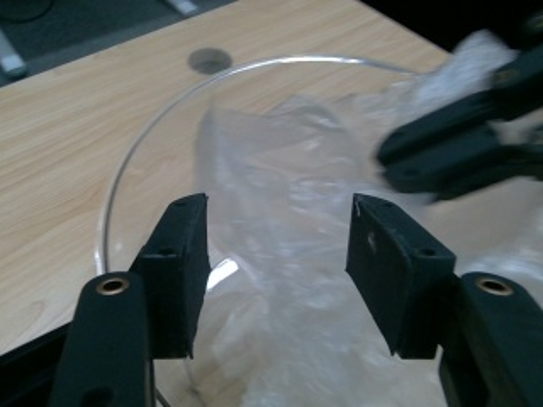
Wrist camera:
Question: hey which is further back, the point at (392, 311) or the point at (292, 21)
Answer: The point at (292, 21), by depth.

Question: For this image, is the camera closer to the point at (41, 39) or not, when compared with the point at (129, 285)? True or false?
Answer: False.

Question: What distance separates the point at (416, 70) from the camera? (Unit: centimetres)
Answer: I'd say 44.5 cm.

